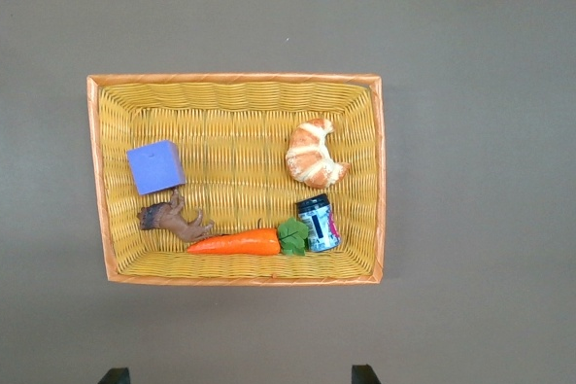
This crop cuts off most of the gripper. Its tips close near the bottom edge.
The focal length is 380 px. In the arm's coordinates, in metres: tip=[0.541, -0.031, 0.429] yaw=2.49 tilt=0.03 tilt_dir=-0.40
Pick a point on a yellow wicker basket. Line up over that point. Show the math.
Yellow wicker basket: at (236, 277)
Where the gripper would land: (266, 242)
Offset right in the picture ≈ -0.042 m
Offset up in the picture ≈ -0.046 m
Picture right, in the arm's axes = (cos(yaw), sin(yaw)) = (cos(2.49), sin(2.49)) = (-0.795, 0.606)
Picture up, in the arm's axes = (-sin(yaw), cos(yaw)) = (-0.606, -0.795)
Move = offset right · picture right + offset up · picture up = -0.042 · (-0.795, 0.606) + (-0.046) · (-0.606, -0.795) = (0.061, 0.011) m
Goal = tip + move = (0.541, -0.031) + (0.061, 0.011) = (0.602, -0.020) m
Length of the move = √(0.061² + 0.011²) = 0.062 m
Lined up already (within 0.02 m)? 0.062 ≥ 0.02, so no
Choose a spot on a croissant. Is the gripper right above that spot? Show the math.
Croissant: at (314, 154)
Where the gripper would land: (266, 242)
Offset right in the picture ≈ 0.069 m
Offset up in the picture ≈ 0.124 m
Picture right, in the arm's axes = (cos(yaw), sin(yaw)) = (cos(2.49), sin(2.49)) = (-0.795, 0.606)
Picture up, in the arm's axes = (-sin(yaw), cos(yaw)) = (-0.606, -0.795)
Move = offset right · picture right + offset up · picture up = 0.069 · (-0.795, 0.606) + 0.124 · (-0.606, -0.795) = (-0.130, -0.057) m
Goal = tip + move = (0.541, -0.031) + (-0.130, -0.057) = (0.411, -0.088) m
Length of the move = √((-0.130)² + (-0.057)²) = 0.142 m
Lined up (within 0.02 m)? 0.142 ≥ 0.02, so no
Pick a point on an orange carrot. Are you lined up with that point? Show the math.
Orange carrot: at (239, 242)
Where the gripper would land: (266, 242)
Offset right in the picture ≈ -0.039 m
Offset up in the picture ≈ 0.000 m
Picture right, in the arm's axes = (cos(yaw), sin(yaw)) = (cos(2.49), sin(2.49)) = (-0.795, 0.606)
Picture up, in the arm's axes = (-sin(yaw), cos(yaw)) = (-0.606, -0.795)
Move = offset right · picture right + offset up · picture up = -0.039 · (-0.795, 0.606) + 0.000 · (-0.606, -0.795) = (0.031, -0.024) m
Goal = tip + move = (0.541, -0.031) + (0.031, -0.024) = (0.572, -0.055) m
Length of the move = √(0.031² + (-0.024)²) = 0.039 m
Lined up (within 0.02 m)? 0.039 ≥ 0.02, so no
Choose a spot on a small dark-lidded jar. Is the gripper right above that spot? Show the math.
Small dark-lidded jar: at (319, 222)
Where the gripper would land: (266, 242)
Offset right in the picture ≈ 0.075 m
Offset up in the picture ≈ 0.030 m
Picture right, in the arm's axes = (cos(yaw), sin(yaw)) = (cos(2.49), sin(2.49)) = (-0.795, 0.606)
Picture up, in the arm's axes = (-sin(yaw), cos(yaw)) = (-0.606, -0.795)
Move = offset right · picture right + offset up · picture up = 0.075 · (-0.795, 0.606) + 0.030 · (-0.606, -0.795) = (-0.078, 0.022) m
Goal = tip + move = (0.541, -0.031) + (-0.078, 0.022) = (0.463, -0.009) m
Length of the move = √((-0.078)² + 0.022²) = 0.081 m
Lined up (within 0.02 m)? 0.081 ≥ 0.02, so no
